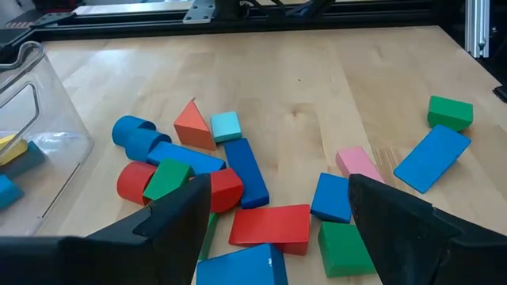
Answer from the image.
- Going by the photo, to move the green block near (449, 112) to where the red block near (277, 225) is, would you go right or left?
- Left
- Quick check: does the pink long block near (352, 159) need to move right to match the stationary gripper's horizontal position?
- No
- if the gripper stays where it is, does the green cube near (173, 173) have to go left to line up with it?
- No
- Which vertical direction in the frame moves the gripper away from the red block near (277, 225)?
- Up
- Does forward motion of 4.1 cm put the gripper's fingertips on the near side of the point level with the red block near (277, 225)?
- Yes
